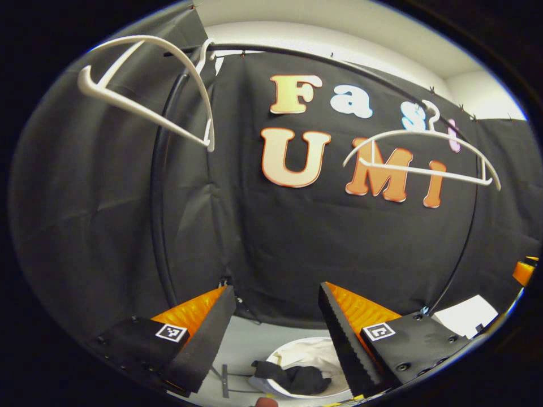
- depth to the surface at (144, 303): 479 mm
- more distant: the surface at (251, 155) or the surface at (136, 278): The surface at (251, 155)
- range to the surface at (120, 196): 429 mm
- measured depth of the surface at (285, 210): 915 mm
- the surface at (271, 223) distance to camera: 941 mm
